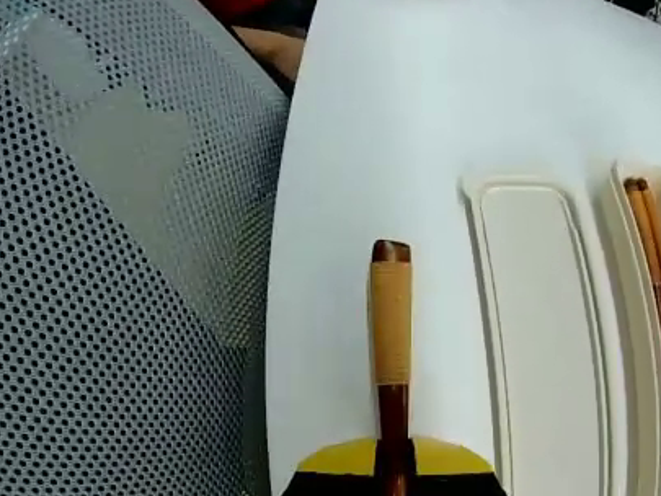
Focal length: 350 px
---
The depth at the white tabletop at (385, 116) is eighteen centimetres.
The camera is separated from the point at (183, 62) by thirteen centimetres.
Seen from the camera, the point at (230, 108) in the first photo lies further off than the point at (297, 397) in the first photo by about three centimetres.
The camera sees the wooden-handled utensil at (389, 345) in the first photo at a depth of twelve centimetres.
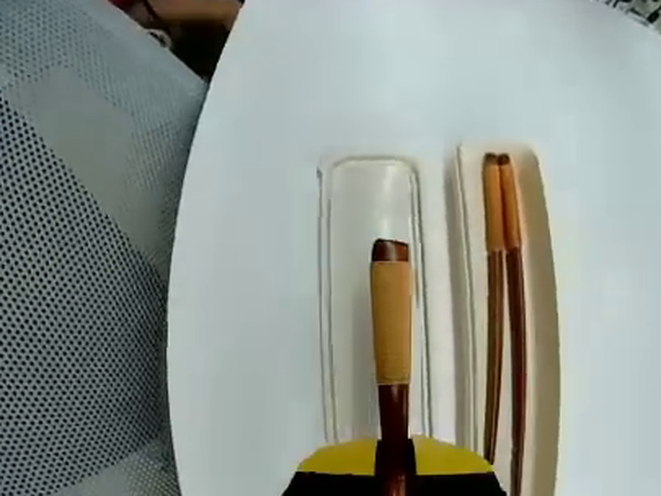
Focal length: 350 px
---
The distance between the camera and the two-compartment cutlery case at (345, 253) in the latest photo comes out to nineteen centimetres.
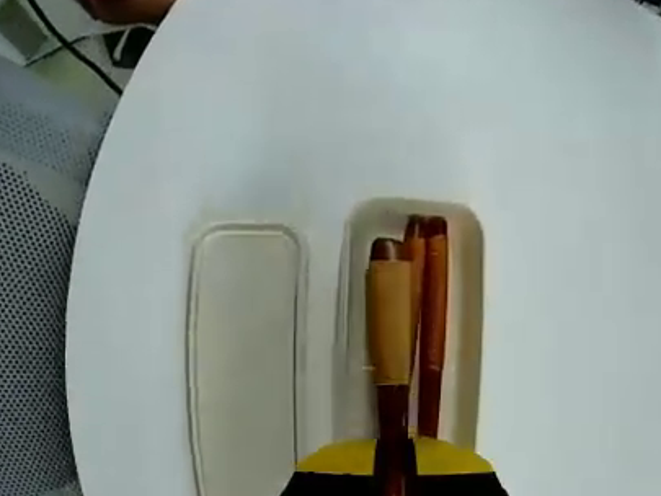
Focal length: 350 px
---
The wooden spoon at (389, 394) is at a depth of twelve centimetres.
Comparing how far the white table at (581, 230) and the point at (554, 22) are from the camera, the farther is the point at (554, 22).
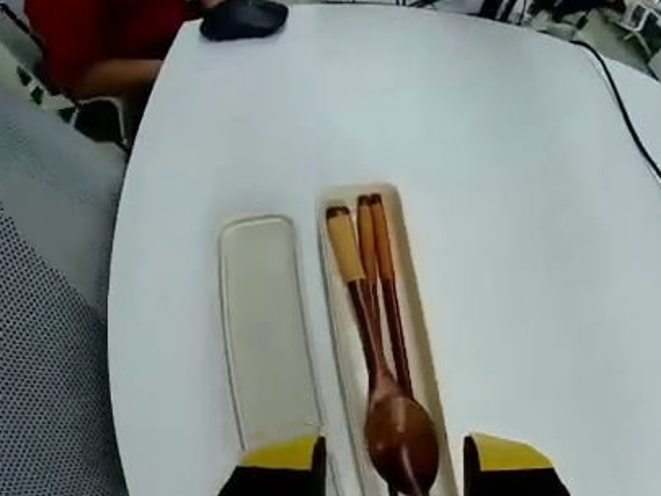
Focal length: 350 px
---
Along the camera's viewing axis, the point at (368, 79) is thirty centimetres out.
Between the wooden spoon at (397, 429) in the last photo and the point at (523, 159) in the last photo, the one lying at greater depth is the point at (523, 159) in the last photo.
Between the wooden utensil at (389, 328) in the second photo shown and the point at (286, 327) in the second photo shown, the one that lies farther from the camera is the point at (286, 327) in the second photo shown.
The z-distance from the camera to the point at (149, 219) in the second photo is twenty centimetres.
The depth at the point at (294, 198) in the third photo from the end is twenty centimetres.
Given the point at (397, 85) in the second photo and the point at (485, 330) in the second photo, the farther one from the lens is the point at (397, 85) in the second photo.
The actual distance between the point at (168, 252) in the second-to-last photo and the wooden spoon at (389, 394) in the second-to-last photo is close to twelve centimetres.
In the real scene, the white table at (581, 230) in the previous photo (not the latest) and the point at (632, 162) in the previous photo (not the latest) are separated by seven centimetres, point to point.
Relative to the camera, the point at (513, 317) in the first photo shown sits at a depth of thirteen centimetres.
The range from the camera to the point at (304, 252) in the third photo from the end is nineteen centimetres.
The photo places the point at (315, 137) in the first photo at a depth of eighteen centimetres.
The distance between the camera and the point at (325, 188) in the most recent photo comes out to twenty-five centimetres.
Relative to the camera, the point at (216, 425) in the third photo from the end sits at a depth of seventeen centimetres.
